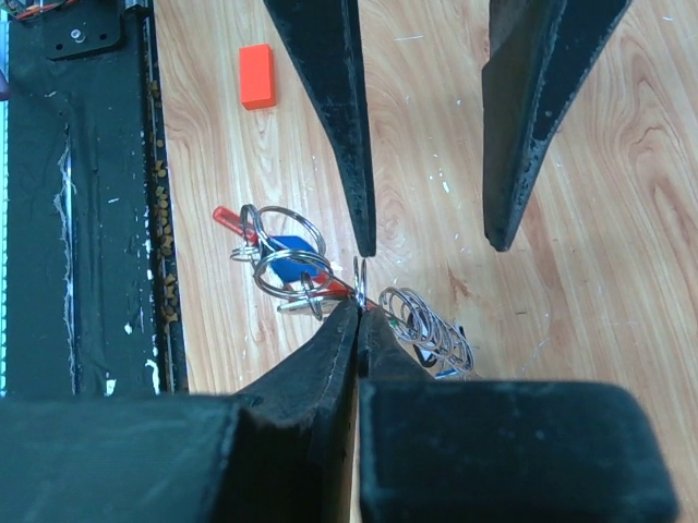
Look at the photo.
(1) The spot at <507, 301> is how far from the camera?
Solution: Approx. 31.8 cm
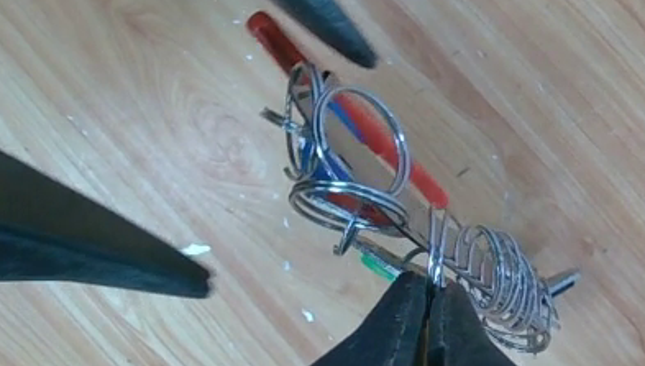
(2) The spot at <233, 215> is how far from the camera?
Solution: Approx. 35.7 cm
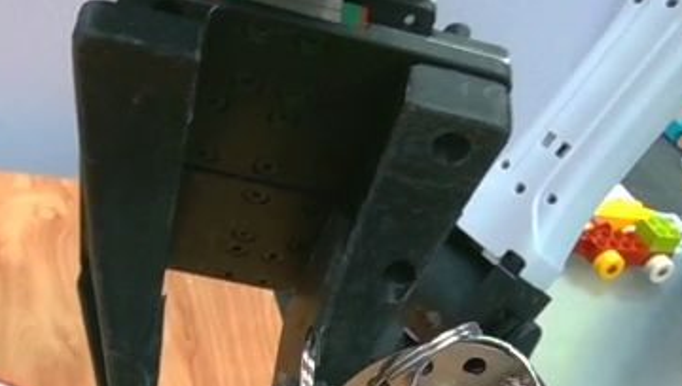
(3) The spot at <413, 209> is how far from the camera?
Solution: Approx. 16.8 cm
